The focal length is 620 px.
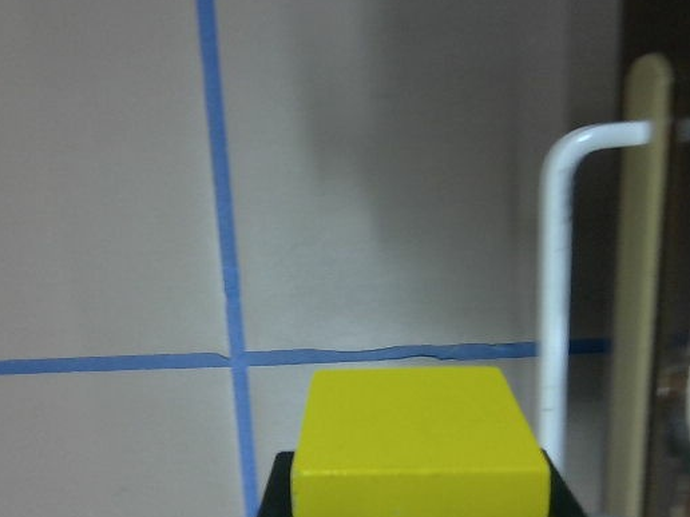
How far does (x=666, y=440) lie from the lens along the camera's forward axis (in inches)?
8.46

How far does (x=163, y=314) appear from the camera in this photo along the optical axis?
38.7cm

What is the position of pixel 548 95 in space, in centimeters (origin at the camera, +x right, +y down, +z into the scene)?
(11.5, -9.2, 34.7)

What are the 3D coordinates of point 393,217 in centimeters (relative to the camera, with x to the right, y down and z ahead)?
(2.9, -2.5, 36.7)

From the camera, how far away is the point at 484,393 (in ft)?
0.490

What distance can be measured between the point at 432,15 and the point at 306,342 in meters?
0.205

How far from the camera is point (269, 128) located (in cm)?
35.8

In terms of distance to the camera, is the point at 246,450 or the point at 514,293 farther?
the point at 246,450

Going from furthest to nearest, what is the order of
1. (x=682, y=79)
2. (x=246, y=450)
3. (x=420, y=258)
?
(x=246, y=450) → (x=420, y=258) → (x=682, y=79)

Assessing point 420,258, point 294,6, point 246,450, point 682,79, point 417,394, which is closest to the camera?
point 417,394

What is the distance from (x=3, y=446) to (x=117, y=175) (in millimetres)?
202

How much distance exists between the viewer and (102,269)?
15.04 inches

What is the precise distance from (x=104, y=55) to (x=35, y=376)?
0.675 feet

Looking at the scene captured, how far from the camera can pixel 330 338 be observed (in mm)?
386

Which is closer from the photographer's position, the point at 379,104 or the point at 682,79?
the point at 682,79

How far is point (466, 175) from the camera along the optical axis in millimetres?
359

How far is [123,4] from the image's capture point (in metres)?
0.345

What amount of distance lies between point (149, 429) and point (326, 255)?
0.166 meters

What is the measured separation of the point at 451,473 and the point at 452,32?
281 mm

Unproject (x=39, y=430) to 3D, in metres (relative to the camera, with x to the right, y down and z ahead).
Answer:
(-0.200, 0.113, 0.410)

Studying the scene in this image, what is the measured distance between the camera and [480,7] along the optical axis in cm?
33.7

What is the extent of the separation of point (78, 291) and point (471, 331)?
244 millimetres

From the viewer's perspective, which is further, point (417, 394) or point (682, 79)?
point (682, 79)
